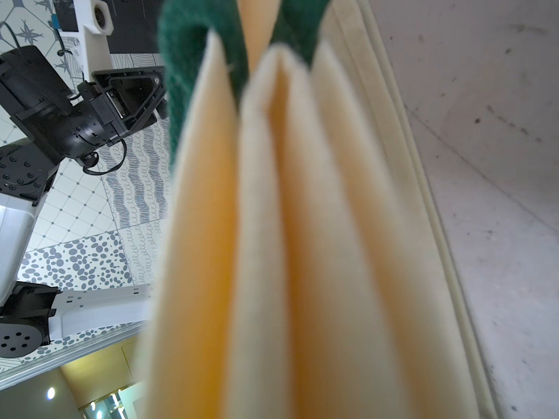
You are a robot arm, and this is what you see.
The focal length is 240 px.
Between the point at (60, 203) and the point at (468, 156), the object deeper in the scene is the point at (60, 203).
